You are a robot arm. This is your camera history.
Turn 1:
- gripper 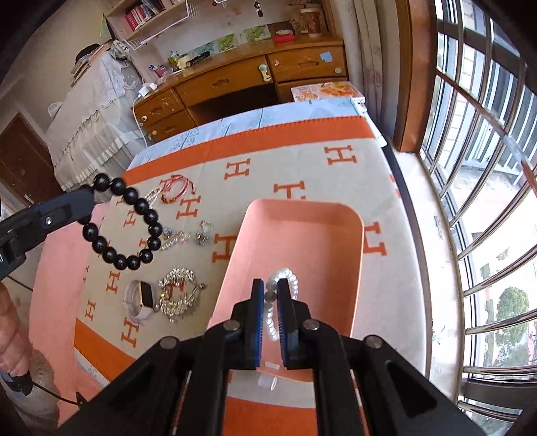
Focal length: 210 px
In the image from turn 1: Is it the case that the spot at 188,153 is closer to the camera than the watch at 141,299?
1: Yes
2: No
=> 2
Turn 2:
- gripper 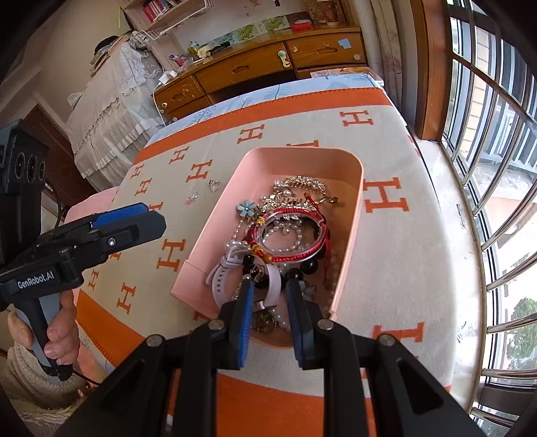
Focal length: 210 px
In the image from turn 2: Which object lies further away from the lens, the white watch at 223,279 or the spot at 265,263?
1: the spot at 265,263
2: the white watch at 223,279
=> 2
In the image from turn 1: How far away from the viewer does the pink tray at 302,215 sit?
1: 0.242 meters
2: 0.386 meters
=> 1
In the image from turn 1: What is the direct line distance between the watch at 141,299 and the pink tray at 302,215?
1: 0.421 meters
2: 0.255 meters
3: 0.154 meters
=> 2
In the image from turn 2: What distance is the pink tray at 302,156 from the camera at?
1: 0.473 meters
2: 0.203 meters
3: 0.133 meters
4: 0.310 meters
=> 2
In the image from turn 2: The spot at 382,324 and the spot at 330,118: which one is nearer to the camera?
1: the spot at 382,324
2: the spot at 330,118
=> 1
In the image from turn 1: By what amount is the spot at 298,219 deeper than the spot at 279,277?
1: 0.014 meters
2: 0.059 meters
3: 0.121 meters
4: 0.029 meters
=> 3
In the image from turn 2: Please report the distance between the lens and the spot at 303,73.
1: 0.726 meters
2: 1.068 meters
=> 1
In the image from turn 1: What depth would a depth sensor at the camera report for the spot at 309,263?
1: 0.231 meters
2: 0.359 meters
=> 1
